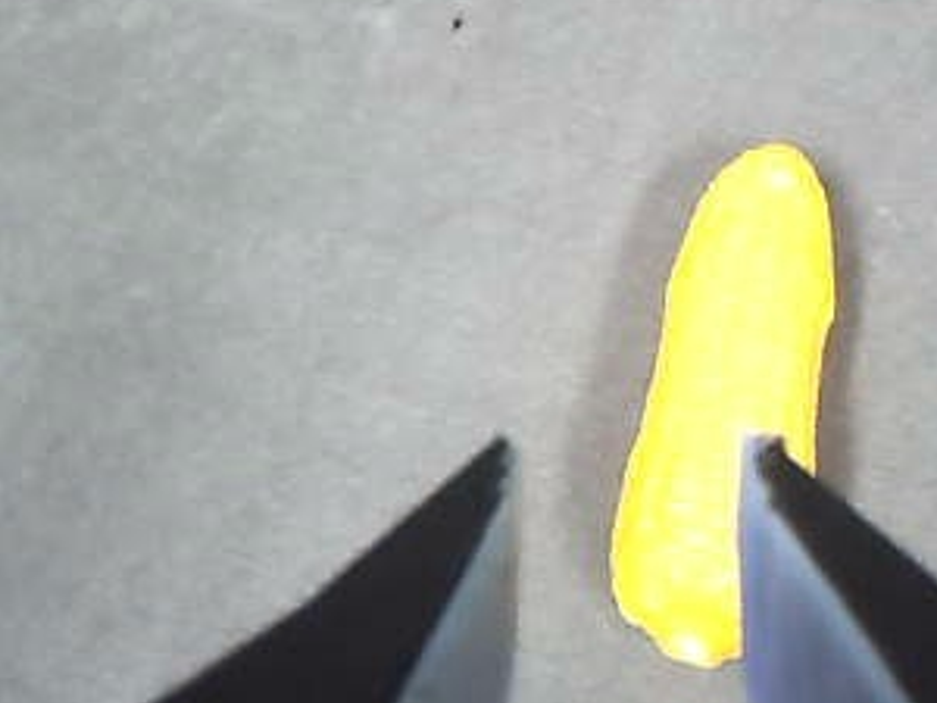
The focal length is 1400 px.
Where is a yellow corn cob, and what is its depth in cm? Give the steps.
Position in the image: (751, 298)
Opposite edges: (678, 660), (791, 148)
Size in the image = sqrt((791 - 678)^2 + (660 - 148)^2) = 524 px
True size ≈ 13.1 cm
Depth = focal length * true size / size in the image = 1400 * 13.1 / 524 = 35.0 cm
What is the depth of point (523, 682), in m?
0.33
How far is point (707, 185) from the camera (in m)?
0.40
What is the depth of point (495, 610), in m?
0.11
